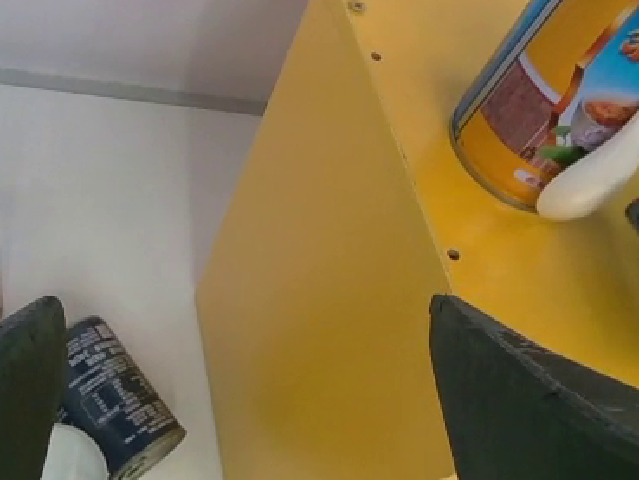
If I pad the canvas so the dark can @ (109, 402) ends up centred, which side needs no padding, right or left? Right
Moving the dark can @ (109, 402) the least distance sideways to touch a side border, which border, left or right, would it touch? Left
